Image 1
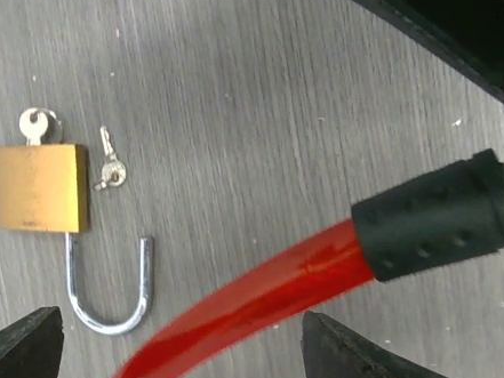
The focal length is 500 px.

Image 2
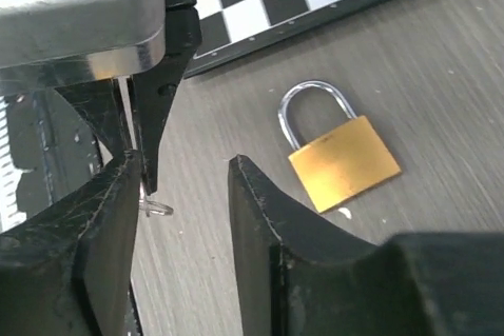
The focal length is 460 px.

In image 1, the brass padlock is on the left.
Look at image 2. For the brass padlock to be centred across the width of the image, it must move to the left.
